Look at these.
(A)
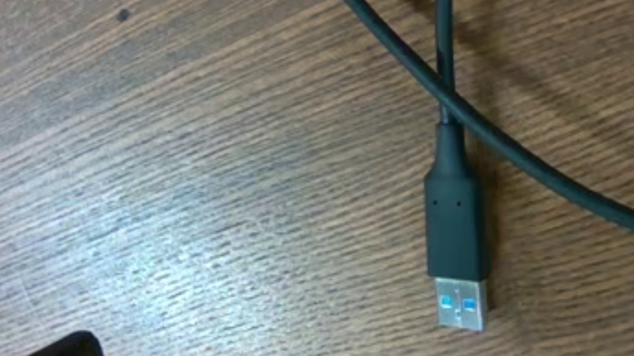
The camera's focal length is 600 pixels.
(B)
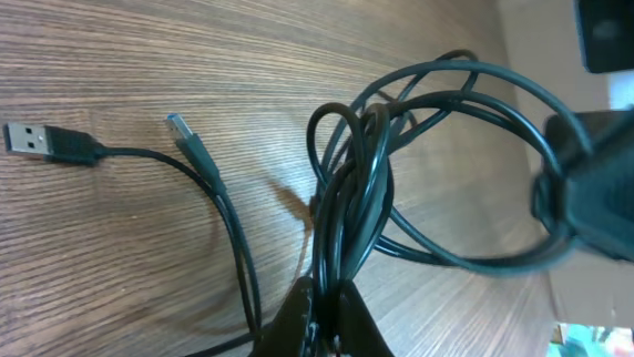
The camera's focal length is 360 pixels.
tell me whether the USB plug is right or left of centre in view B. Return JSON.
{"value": "left"}
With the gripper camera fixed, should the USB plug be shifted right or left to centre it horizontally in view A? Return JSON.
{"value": "left"}
